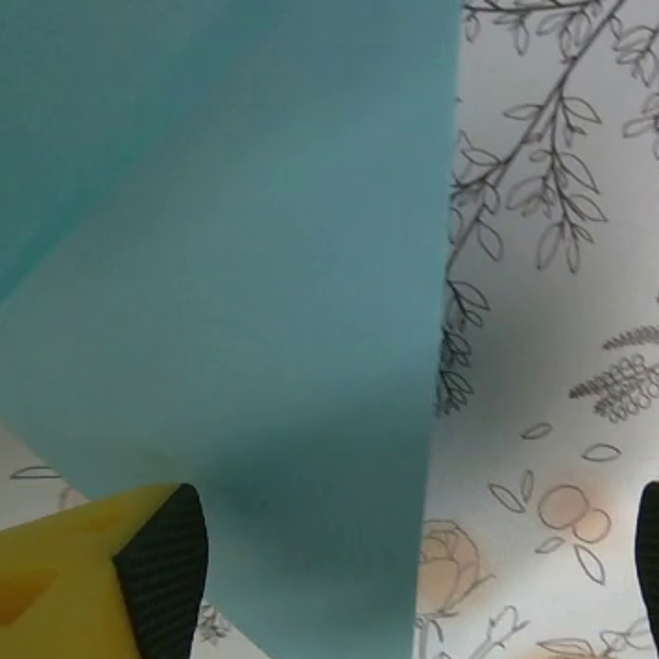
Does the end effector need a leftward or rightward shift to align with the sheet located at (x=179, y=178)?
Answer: Left
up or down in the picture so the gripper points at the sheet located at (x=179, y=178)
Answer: Up
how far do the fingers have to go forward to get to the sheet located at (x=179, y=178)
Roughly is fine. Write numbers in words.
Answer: Two inches
